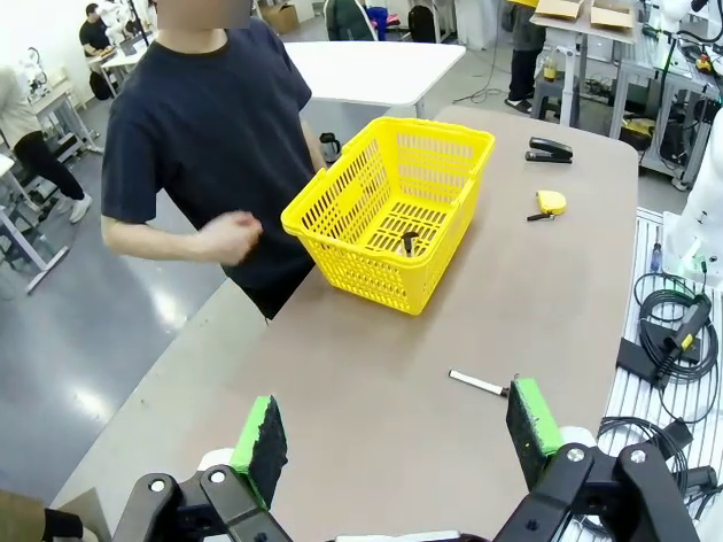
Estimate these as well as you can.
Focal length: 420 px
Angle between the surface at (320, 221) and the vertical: 12°
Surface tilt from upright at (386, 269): 15°
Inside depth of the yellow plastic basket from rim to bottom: 18.4 cm
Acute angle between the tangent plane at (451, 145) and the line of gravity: 5°
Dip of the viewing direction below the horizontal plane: 48°
